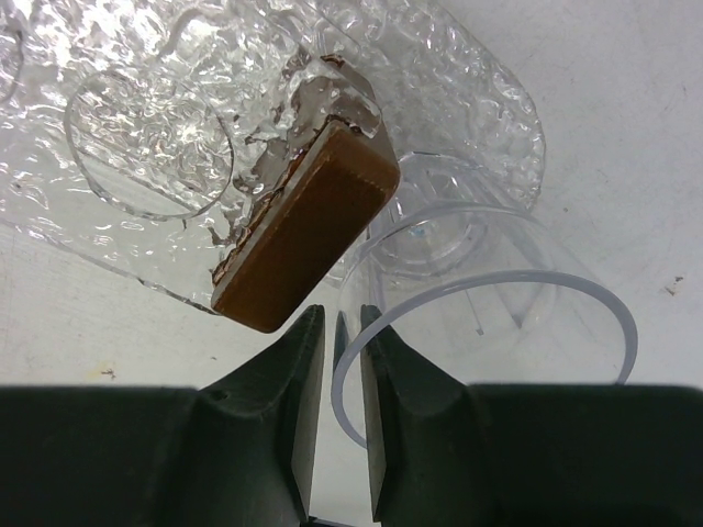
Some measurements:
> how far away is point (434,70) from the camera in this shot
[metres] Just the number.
0.155
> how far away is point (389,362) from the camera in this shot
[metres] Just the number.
0.093
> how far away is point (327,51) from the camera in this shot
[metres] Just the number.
0.147
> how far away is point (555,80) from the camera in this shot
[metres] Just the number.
0.161
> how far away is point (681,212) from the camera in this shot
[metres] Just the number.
0.201
